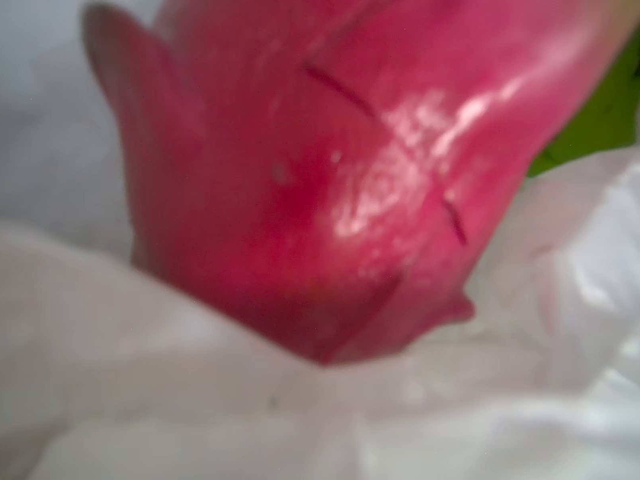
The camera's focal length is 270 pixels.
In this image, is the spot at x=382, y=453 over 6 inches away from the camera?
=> No
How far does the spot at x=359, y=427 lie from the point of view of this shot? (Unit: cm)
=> 7.8 centimeters from the camera.
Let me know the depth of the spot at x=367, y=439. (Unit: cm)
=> About 7.0 centimeters.
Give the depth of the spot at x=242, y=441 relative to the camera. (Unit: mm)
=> Approximately 68 millimeters.
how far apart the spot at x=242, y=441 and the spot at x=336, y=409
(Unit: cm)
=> I'd say 4.2 centimeters.
